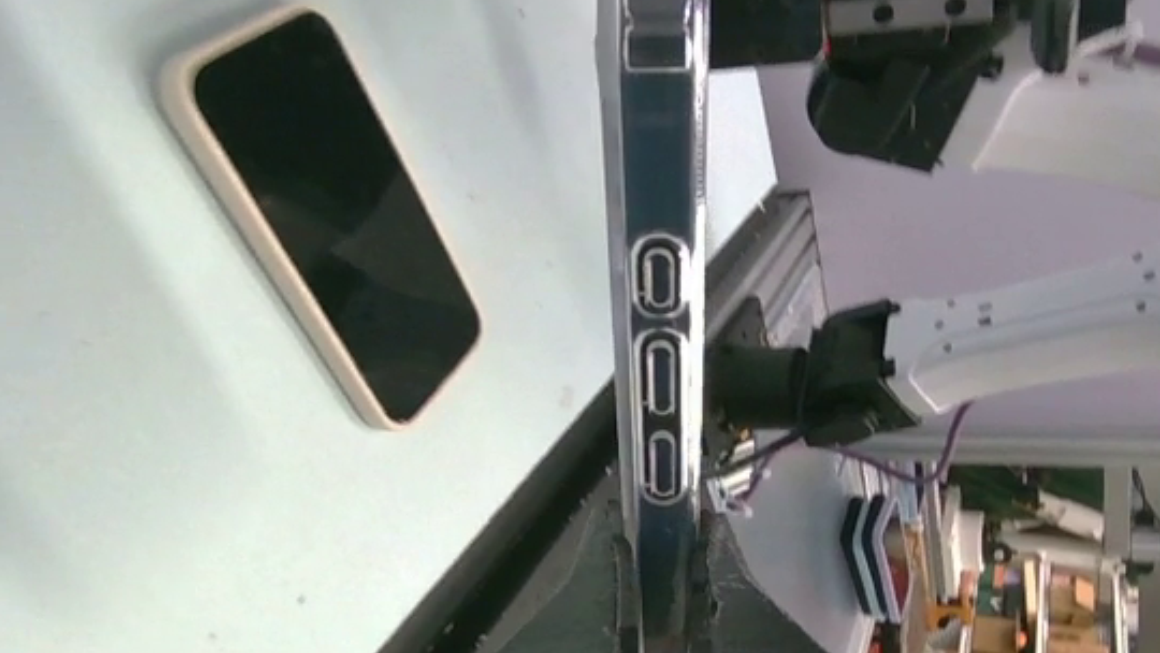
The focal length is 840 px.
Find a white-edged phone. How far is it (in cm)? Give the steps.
Position in the image: (269, 108)
Opposite edges: (225, 32), (440, 389)
Size in pixels = √((440 - 225)² + (389 - 32)²) = 417 px
Actual size ≈ 14.9 cm
Depth = focal length × actual size / size in pixels = 840 × 14.9 / 417 = 30.0 cm
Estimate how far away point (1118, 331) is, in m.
0.462
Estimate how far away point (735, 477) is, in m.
0.647
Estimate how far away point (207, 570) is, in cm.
26.6
